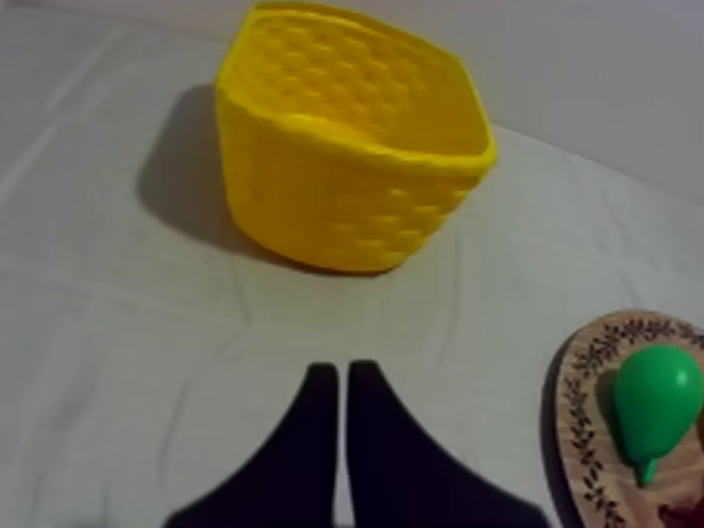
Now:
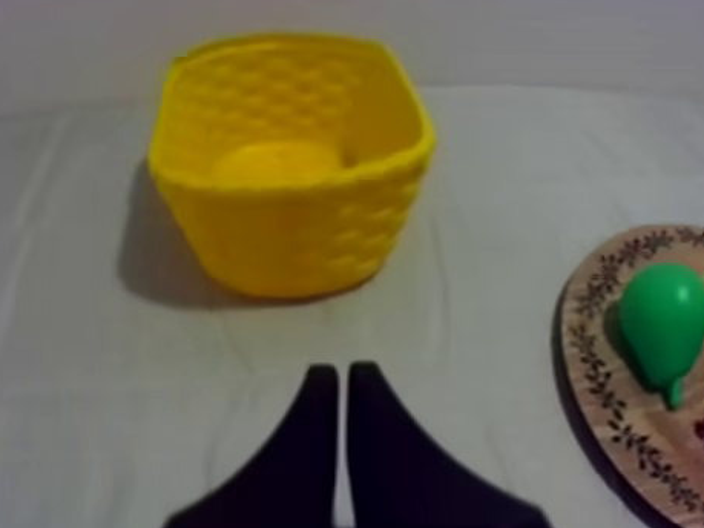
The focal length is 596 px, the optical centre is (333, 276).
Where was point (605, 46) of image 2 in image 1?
[653, 139]
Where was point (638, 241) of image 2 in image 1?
[643, 323]
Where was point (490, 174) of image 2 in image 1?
[517, 217]
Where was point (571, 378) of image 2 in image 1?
[557, 426]
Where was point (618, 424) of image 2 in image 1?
[592, 483]
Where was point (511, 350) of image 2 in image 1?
[505, 383]
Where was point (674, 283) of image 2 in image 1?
[675, 366]
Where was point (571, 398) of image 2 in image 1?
[553, 445]
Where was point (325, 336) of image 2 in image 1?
[332, 313]
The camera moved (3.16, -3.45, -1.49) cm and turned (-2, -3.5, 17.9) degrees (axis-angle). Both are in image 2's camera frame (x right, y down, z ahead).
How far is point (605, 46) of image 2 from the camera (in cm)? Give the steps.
Same point in image 1: (653, 139)
Lens distortion: too large to triangulate
Depth ≈ 67.9 cm
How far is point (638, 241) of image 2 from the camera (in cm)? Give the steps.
Same point in image 1: (643, 323)
Lens distortion: too large to triangulate
Depth ≈ 47.4 cm
